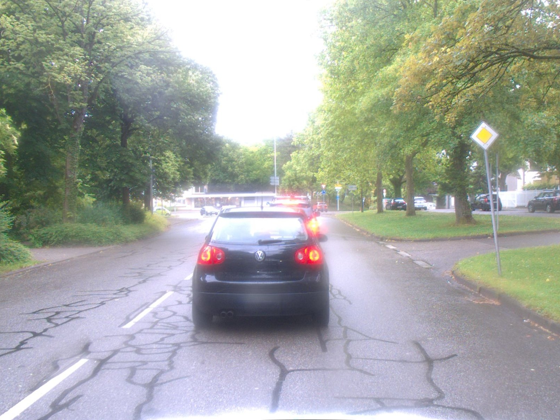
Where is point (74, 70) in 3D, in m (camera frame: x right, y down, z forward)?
(-7.13, -4.63, 19.91)

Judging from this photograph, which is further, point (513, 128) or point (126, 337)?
point (513, 128)

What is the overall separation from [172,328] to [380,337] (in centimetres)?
262

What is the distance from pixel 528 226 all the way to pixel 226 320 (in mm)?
18935

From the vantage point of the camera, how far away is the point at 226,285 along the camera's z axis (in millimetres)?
6561

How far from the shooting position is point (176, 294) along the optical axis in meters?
9.89

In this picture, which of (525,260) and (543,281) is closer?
(543,281)

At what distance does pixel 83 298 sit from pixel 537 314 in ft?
23.6

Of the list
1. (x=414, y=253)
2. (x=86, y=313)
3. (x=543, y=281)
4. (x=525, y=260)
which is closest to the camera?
(x=86, y=313)

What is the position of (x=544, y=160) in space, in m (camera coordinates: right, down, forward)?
(10.57, -1.91, 22.11)

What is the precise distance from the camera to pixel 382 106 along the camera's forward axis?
74.8ft

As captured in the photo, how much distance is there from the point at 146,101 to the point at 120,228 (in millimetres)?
7691

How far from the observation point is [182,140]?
116 feet

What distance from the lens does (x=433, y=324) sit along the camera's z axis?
7316mm

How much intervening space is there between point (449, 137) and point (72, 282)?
1548 centimetres

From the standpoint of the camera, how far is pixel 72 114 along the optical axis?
2632 centimetres

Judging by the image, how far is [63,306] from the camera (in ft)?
30.0

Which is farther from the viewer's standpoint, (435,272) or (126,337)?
(435,272)

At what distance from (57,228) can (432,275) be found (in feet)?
55.0

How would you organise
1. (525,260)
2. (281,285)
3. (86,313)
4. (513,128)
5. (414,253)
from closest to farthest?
(281,285), (86,313), (525,260), (414,253), (513,128)

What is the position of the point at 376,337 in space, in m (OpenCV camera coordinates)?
(1.15, 1.45, 6.72)

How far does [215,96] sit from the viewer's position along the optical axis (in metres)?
31.6

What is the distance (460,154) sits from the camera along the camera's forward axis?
84.8ft
